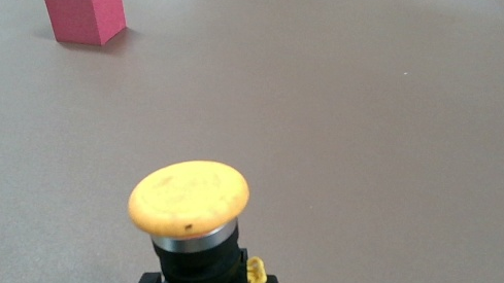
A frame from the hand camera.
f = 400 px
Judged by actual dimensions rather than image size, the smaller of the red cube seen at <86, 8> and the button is the button.
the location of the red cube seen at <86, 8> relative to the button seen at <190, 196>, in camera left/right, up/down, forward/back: 6 in to the left, 7 in up and 11 in forward
